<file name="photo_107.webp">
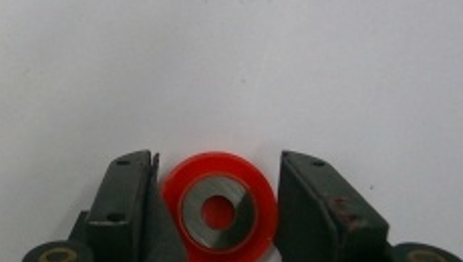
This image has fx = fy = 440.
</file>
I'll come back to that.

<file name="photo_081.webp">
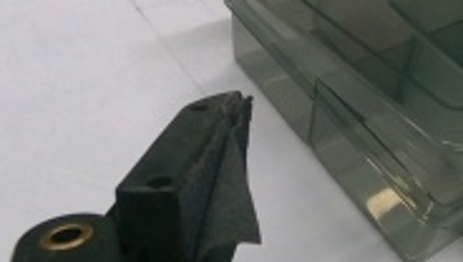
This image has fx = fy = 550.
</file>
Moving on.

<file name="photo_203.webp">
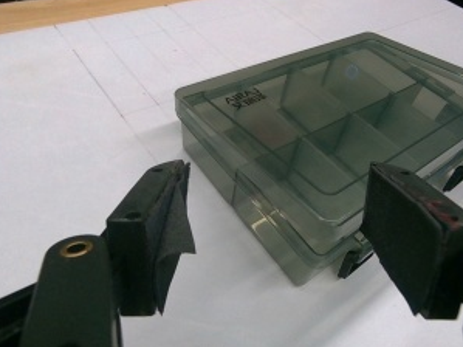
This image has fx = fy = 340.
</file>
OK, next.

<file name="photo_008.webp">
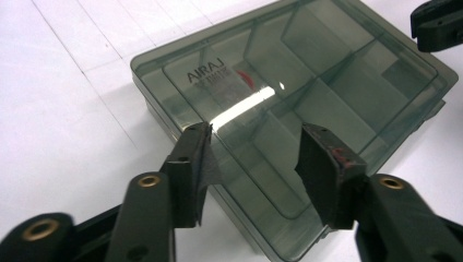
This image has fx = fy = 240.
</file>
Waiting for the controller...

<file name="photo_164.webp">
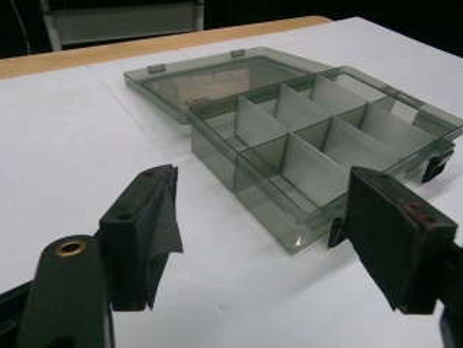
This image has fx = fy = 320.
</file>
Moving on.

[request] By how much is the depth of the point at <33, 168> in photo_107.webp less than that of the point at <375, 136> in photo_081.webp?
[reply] 63 millimeters.
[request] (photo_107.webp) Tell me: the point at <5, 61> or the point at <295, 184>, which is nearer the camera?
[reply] The point at <295, 184>.
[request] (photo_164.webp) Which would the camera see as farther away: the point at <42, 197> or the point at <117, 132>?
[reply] The point at <117, 132>.
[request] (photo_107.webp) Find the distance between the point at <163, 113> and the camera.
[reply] Approx. 115 millimeters.
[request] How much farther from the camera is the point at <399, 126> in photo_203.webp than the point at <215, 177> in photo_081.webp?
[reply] 161 millimeters.
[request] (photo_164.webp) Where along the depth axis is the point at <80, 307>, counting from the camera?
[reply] Approx. 53 millimeters.
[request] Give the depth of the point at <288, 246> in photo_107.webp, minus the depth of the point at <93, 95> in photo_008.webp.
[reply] -76 millimeters.
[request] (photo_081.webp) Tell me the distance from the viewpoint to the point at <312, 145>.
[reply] Approx. 214 millimeters.
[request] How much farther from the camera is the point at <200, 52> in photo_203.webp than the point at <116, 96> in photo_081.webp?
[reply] 90 millimeters.
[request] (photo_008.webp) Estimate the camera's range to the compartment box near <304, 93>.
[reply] Approx. 175 millimeters.
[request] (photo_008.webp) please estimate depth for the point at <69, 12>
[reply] Approx. 199 millimeters.
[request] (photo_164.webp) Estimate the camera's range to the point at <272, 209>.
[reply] Approx. 200 millimeters.
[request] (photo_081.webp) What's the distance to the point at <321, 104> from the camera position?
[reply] Approx. 190 millimeters.
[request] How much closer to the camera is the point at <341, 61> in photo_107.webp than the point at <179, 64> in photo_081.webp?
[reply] 126 millimeters.
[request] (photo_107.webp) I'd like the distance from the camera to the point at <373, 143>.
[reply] Approx. 122 millimeters.
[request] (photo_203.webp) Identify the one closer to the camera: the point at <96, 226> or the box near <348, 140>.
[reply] The point at <96, 226>.
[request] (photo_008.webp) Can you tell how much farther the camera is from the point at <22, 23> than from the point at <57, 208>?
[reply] Approx. 52 millimeters.
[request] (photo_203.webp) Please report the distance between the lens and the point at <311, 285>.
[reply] Approx. 187 millimeters.
